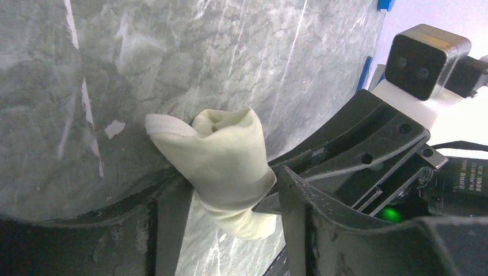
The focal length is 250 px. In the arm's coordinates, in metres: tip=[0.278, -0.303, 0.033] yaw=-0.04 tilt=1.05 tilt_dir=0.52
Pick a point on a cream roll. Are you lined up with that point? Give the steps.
Cream roll: pixel (224, 167)
Where the gripper would land, going straight down: (233, 168)
Gap right in the picture ≈ -0.018 m
Gap up in the picture ≈ 0.012 m
Picture right, in the arm's axes = (cos(yaw), sin(yaw)) = (cos(-0.04), sin(-0.04)) = (0.999, -0.040)
Picture up, in the arm's axes = (-sin(yaw), cos(yaw)) = (0.040, 0.999)
Move = gap right × picture right + gap up × picture up = -0.018 × (0.999, -0.040) + 0.012 × (0.040, 0.999) = (-0.018, 0.013) m
Goal = tip + move = (0.278, -0.303) + (-0.018, 0.013) = (0.260, -0.290) m
Length of the move = √((-0.018)² + 0.013²) = 0.022 m
Lined up (within 0.02 m)? 0.022 ≥ 0.02, so no
